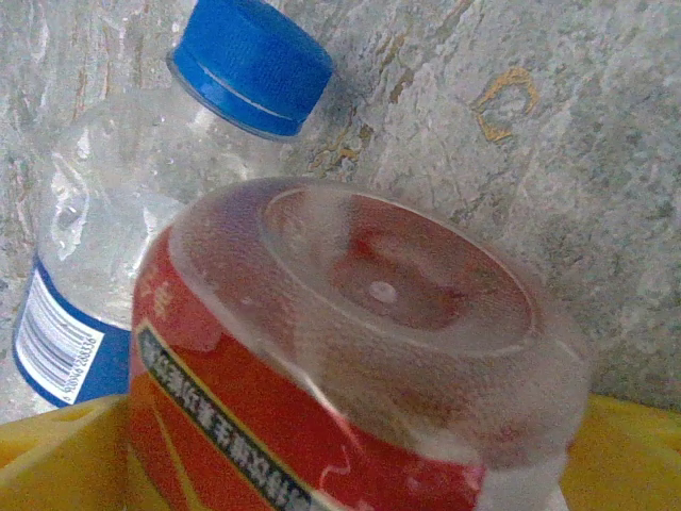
1. Suppose the picture is mirrored top-to-bottom. Is the bottle at (x=98, y=218) then to the right or left of the red-and-white label at (x=228, y=435)?
Left.
2. If this camera image were flipped horizontally once, which side of the bottle at (x=98, y=218) would the red-and-white label at (x=228, y=435) be on: right or left?
Left.
3. To touch the red-and-white label at (x=228, y=435), would the camera have to travel farther than the bottle at (x=98, y=218) is from it?
No.
4. Would the red-and-white label at (x=228, y=435) need a longer hook than the bottle at (x=98, y=218) to pull it in to the camera?
No.
5. Calling sorted(objects, key=lambda o: o.y) on pixel coordinates with y pointing down, which is first, the red-and-white label at (x=228, y=435) or the bottle at (x=98, y=218)?
The bottle.
